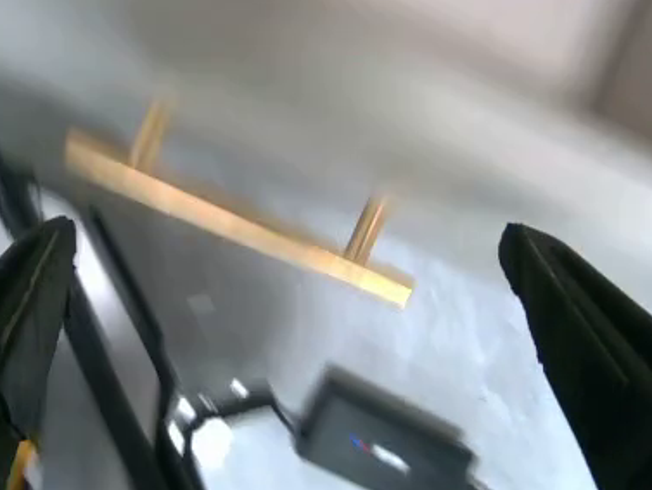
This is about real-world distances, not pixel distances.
As the crow flies, pixel x=362, y=336 to pixel x=526, y=364 is 22.2 cm.
From the lens, pixel x=362, y=336 is about 73.0 cm away.
From where the picture was taken, pixel x=497, y=296 is about 75.8 cm away.
Between pixel x=244, y=471 and pixel x=137, y=485, the object deeper in the scene is pixel x=244, y=471.
As the crow flies, pixel x=201, y=315 to pixel x=244, y=471 is 22.3 cm.
The actual distance between pixel x=137, y=485 and pixel x=230, y=258 is close to 30.8 cm.
Relative to the camera, pixel x=230, y=258 sits at a depth of 68.4 cm.
By my estimate, pixel x=526, y=364 is 77.5 cm from the camera.
